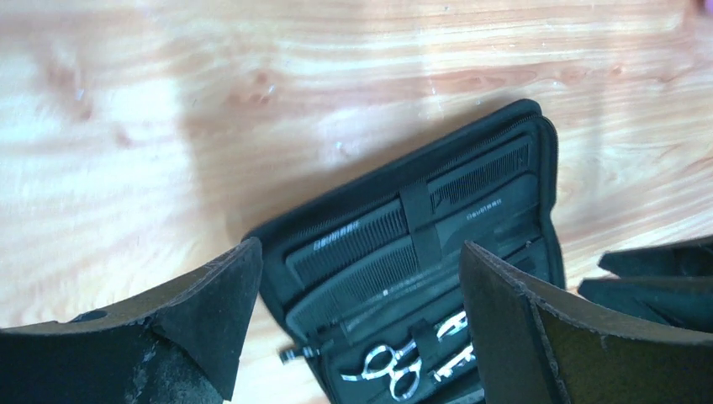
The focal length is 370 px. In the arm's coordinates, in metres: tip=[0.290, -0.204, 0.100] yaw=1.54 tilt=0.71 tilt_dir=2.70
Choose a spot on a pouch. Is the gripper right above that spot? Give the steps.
Pouch: at (362, 295)
Where the gripper would land: (319, 206)
Offset right in the picture ≈ 0.031 m
Offset up in the picture ≈ -0.067 m
Picture right, in the arm's axes = (cos(yaw), sin(yaw)) = (cos(1.54), sin(1.54)) = (0.031, 1.000)
Picture up, in the arm's axes = (-sin(yaw), cos(yaw)) = (-1.000, 0.031)
Move = offset right · picture right + offset up · picture up = 0.031 · (0.031, 1.000) + (-0.067) · (-1.000, 0.031) = (0.068, 0.029) m
Goal = tip + move = (0.290, -0.204) + (0.068, 0.029) = (0.358, -0.175) m
Length of the move = √(0.068² + 0.029²) = 0.074 m
Lined up (within 0.02 m)? 0.074 ≥ 0.02, so no
